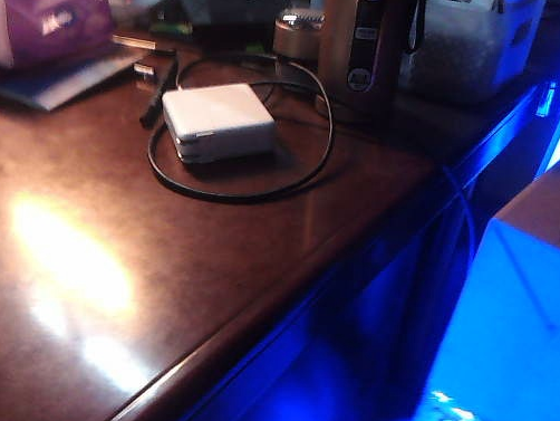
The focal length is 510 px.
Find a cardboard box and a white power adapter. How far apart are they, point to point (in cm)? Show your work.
Cardboard box: pixel (518, 414), depth ≈ 35.2 cm
White power adapter: pixel (215, 122), depth ≈ 40.0 cm
Offset across the image ≈ 30.3 cm
Depth offset = 40.0 − 35.2 = 4.8 cm
Straight-line distance = √(offset across the image² + depth offset²) = √(30.3² + 4.8²) = 30.7 cm
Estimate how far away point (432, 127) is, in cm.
46.7
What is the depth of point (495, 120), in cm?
49.1
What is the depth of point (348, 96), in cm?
45.4
